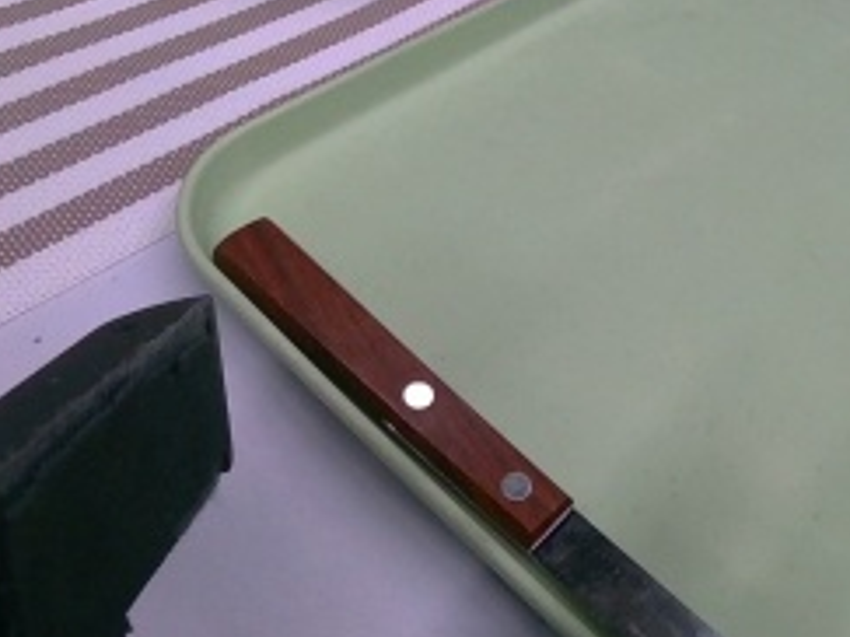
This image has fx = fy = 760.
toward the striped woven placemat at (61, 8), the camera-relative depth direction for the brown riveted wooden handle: farther
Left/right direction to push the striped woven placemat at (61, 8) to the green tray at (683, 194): right.
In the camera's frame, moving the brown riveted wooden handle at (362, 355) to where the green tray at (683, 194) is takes 0.080 m to the right, 0.040 m up and 0.057 m forward.
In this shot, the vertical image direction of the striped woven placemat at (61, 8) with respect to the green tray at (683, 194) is up.
